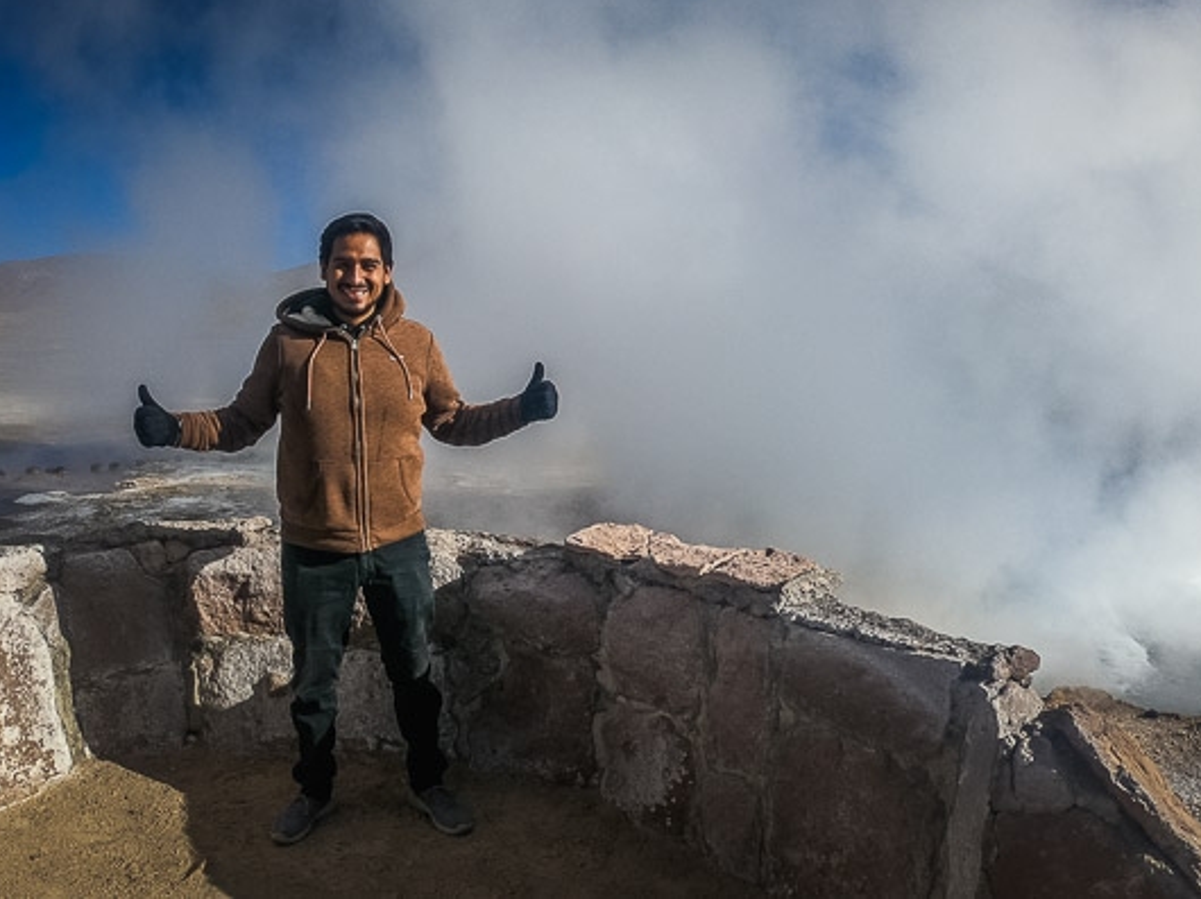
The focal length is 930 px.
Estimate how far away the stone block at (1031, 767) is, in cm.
177.0
